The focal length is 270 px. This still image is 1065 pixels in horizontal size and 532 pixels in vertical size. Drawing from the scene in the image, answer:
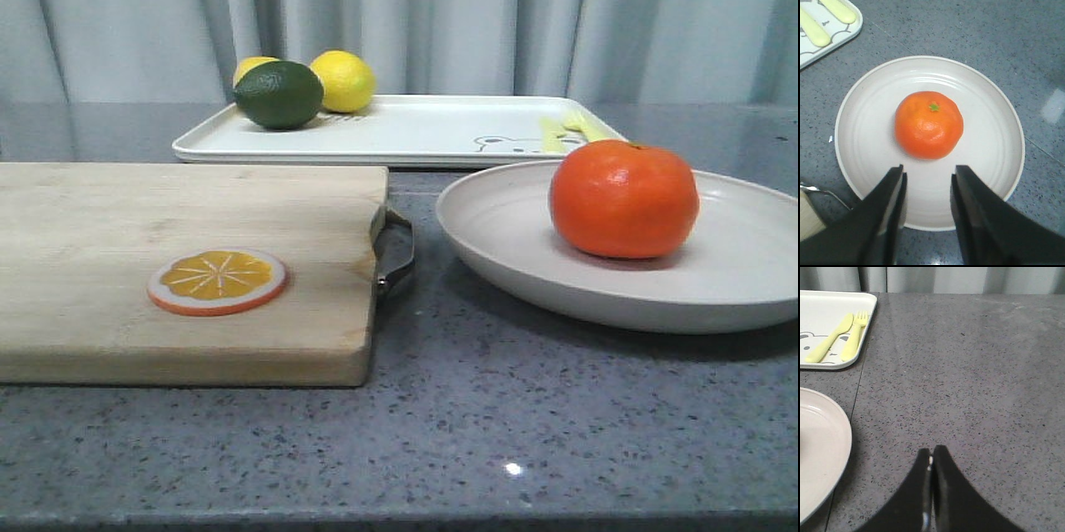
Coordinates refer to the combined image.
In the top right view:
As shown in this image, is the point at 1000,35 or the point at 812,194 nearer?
the point at 812,194

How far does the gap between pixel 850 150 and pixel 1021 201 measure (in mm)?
187

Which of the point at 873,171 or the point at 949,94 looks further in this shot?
the point at 949,94

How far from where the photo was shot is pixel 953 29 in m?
0.389

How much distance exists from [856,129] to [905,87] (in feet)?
0.266

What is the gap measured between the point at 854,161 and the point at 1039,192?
201 mm

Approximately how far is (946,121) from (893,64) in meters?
0.107

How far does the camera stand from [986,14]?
1.353ft

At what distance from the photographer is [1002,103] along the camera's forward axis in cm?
32.0

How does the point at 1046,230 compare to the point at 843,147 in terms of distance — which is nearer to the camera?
the point at 1046,230

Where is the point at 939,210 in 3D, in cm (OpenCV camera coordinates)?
(0.7, 7.8, 27.7)

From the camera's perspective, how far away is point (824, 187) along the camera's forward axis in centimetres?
26.7

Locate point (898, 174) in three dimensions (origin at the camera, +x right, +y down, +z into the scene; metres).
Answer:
(-0.013, 0.017, 0.108)

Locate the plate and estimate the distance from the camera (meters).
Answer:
[862,160], 0.281 meters

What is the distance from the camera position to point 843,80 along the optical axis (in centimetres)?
32.3

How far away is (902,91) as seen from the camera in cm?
32.6

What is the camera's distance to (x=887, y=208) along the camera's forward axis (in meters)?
0.083

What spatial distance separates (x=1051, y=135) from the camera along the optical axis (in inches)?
13.28
